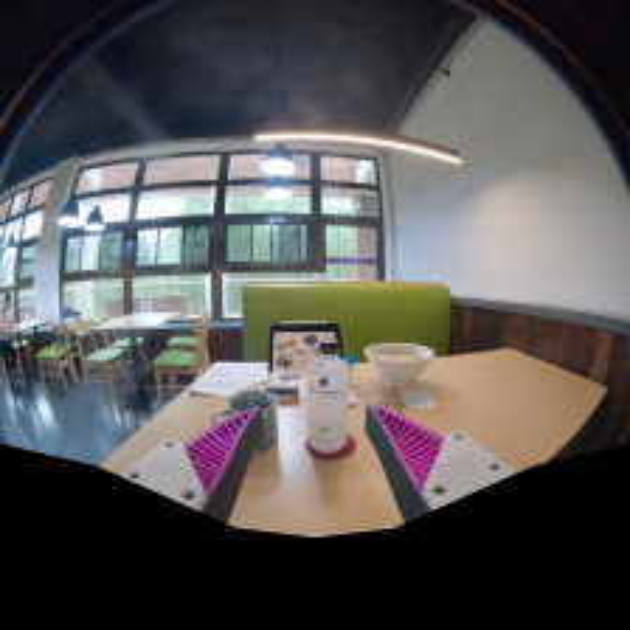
What's the distance to the white bowl at 400,367 from the camera position?
0.59 meters
Could you estimate how much farther the surface at 361,251 is from the camera than the light wooden table at 507,400?
2.99 meters
Distance of the light wooden table at 507,400 relative to the white bowl at 400,367?
0.33 meters
Is the surface at 223,136 farther from the camera than the surface at 139,403?
yep
